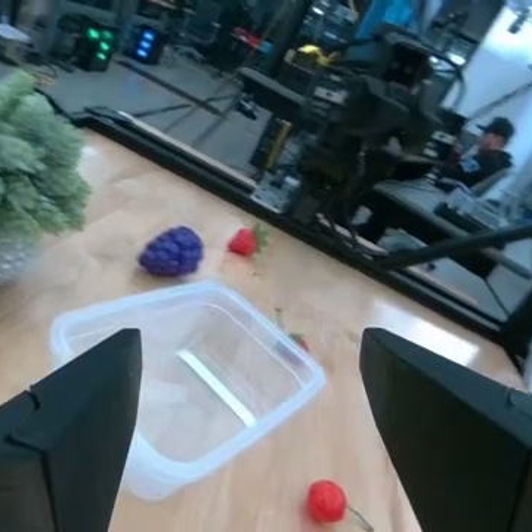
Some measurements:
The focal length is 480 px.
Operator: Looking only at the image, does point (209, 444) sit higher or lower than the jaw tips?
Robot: Point (209, 444) is lower in the image.
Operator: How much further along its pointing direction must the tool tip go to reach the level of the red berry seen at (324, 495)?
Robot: The red berry seen at (324, 495): 5.2 in.
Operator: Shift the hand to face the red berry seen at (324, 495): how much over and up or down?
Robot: That's 2.3 in to the right and 6.9 in down.
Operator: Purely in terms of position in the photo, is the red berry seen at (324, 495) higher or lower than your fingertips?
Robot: The red berry seen at (324, 495) is lower in the photo.
